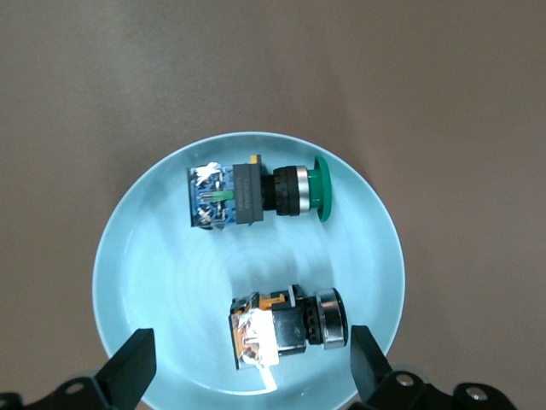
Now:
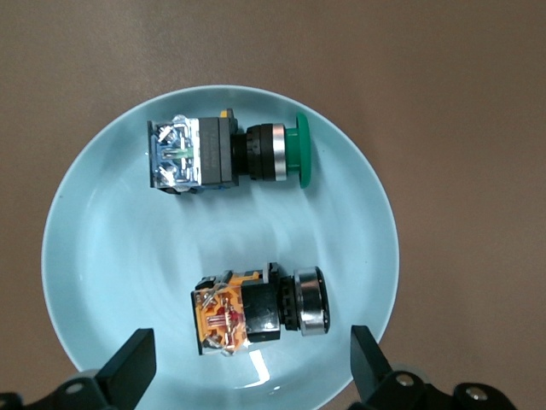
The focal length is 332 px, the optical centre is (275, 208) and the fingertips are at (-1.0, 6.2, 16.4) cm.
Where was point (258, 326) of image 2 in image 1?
[287, 343]
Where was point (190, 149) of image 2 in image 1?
[225, 193]
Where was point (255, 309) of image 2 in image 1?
[284, 328]
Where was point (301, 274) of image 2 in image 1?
[321, 295]
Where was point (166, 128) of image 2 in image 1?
[202, 173]
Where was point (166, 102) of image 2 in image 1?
[200, 146]
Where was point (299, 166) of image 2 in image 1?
[320, 204]
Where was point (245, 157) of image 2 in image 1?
[273, 198]
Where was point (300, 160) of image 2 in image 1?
[323, 199]
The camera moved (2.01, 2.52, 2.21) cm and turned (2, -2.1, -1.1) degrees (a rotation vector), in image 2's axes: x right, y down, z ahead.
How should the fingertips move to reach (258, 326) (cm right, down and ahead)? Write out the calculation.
Same point in image 1: (287, 343)
Lens distortion: small
With the camera's turn undone = (287, 343) rotated by (-2, 2.1, 1.1) degrees = (297, 357)
Shift in x = 297 − 258 = 39 px
Pixels from centre = 297 − 275 = 22 px
Depth = (focal length × move right − pixels from centre × move ahead) / shift = (332 × 2.01 − 22 × 2.21) / 39 = (667.32 − 48.62) / 39 = 618.7 / 39 = 15.9 cm
Right of the camera = (x − centre x) × depth / focal length = (258 − 275) × 15.9 / 332 = -0.8 cm
Down from the camera = (y − centre y) × depth / focal length = (326 − 208) × 15.9 / 332 = 5.7 cm
Offset = (right, down, depth) − fingertips = (-0.8, 5.7, 15.9) − (-1.0, 6.2, 16.4) = (0.2, -0.5, -0.5) cm
Is that point where the fingertips would close? yes
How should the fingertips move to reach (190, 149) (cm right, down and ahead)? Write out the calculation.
Same point in image 1: (225, 193)
Lens distortion: small
With the camera's turn undone = (225, 193) rotated by (-2, 2.1, 1.1) degrees = (238, 204)
Shift in y = 204 − 149 = 55 px
Pixels from centre = 204 − 208 = -4 px
Depth = (focal length × move down − pixels from centre × move ahead) / shift = (332 × 2.52 − (-4) × 2.21) / 55 = (836.64 − (-8.84)) / 55 = 845.48 / 55 = 15.4 cm
Right of the camera = (x − centre x) × depth / focal length = (190 − 275) × 15.4 / 332 = -3.9 cm
Down from the camera = (y − centre y) × depth / focal length = (149 − 208) × 15.4 / 332 = -2.7 cm
Offset = (right, down, depth) − fingertips = (-3.9, -2.7, 15.4) − (-1.0, 6.2, 16.4) = (-2.9, -8.9, -1.0) cm
Is that point where the fingertips would close? no
